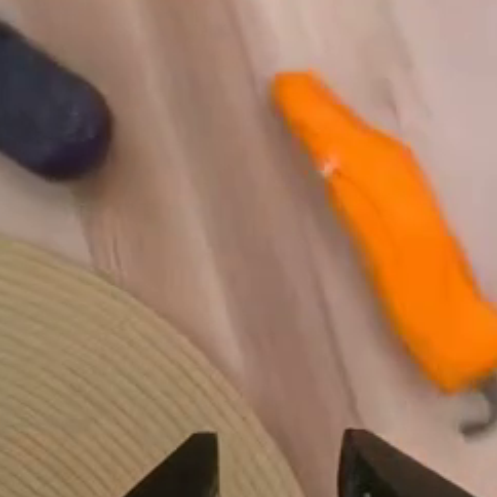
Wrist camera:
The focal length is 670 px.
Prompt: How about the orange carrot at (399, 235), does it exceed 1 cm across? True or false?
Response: True

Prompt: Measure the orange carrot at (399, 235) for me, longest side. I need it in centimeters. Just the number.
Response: 12.3

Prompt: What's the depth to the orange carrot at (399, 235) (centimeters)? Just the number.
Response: 21.4

